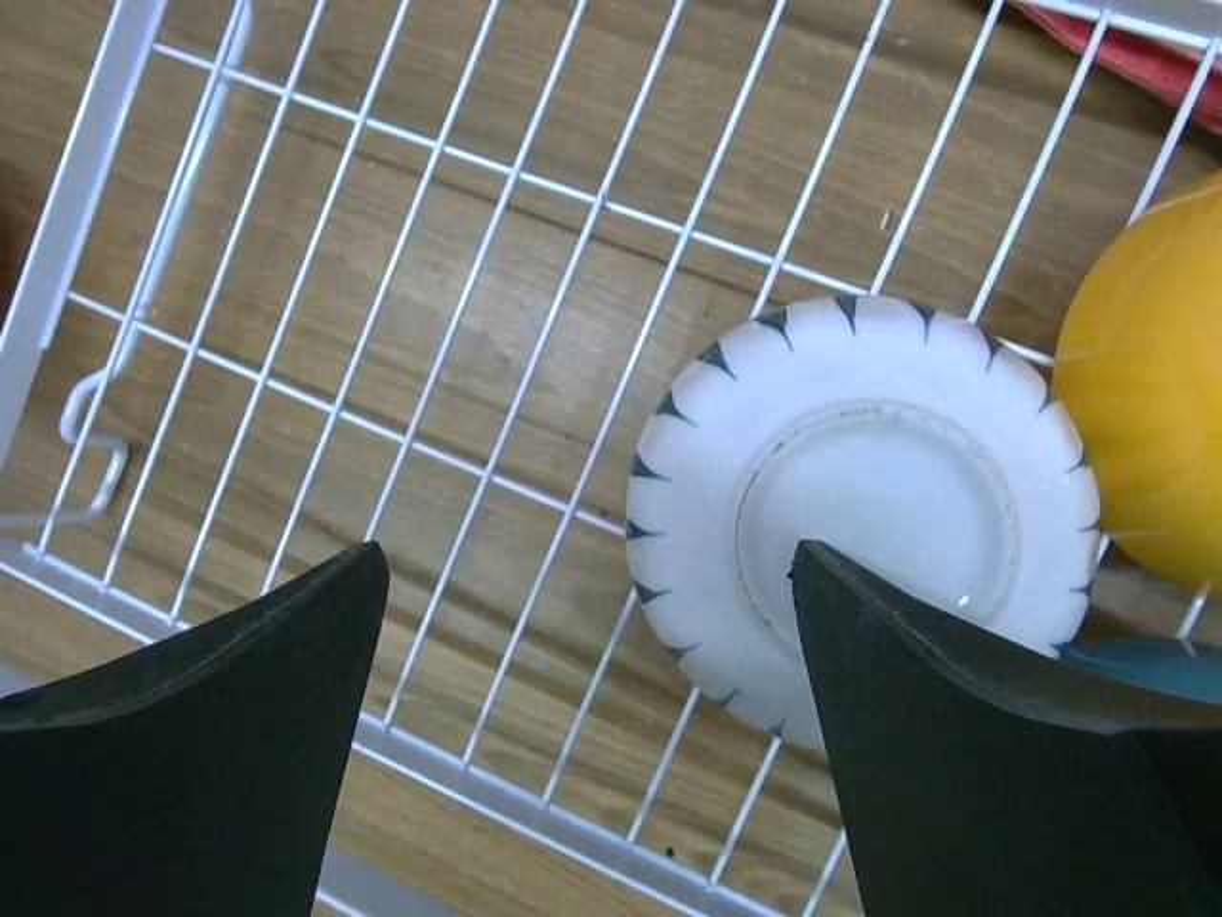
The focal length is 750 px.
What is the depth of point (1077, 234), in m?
0.229
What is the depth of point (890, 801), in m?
0.098
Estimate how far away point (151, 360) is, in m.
0.289
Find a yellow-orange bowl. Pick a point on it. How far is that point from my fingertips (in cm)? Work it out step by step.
Where the fingertips would meet: pixel (585, 561), depth: about 14.9 cm
Yellow-orange bowl: pixel (1138, 348), depth: about 16.1 cm
Ahead = object depth - fingertip depth = 16.1 - 14.9 = 1.2 cm
Right of the fingertips: about 12.0 cm
Down from the fingertips: about -4.4 cm
Distance = sqrt(ahead^2 + right^2 + down^2) = sqrt(1.2^2 + 12.0^2 + (-4.4)^2) = 12.8 cm
